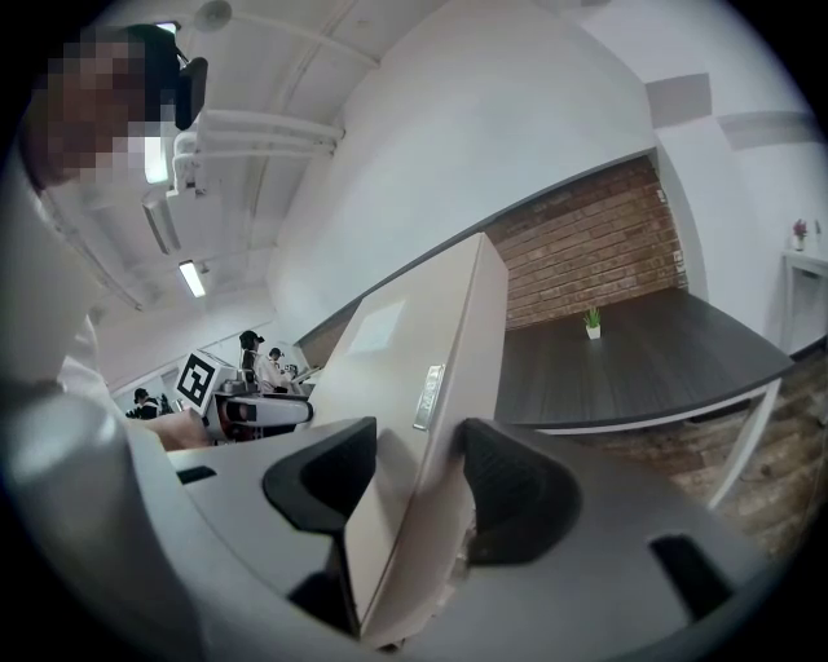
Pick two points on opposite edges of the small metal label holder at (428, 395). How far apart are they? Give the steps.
Real size ≈ 3.5 cm
Edges: (418, 428), (439, 365)
Apparent size = √((439 − 418)² + (428 − 365)²) = 66 px
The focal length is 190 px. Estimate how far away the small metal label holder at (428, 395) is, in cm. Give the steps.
Distance = focal length × real size ÷ apparent size = 190 × 3.5 ÷ 66 = 10.1 cm
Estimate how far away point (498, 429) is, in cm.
7.4
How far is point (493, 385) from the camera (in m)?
0.114
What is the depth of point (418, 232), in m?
1.207
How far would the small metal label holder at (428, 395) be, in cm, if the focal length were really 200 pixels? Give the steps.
Distance = focal length × real size ÷ apparent size = 200 × 3.5 ÷ 66 = 10.6 cm
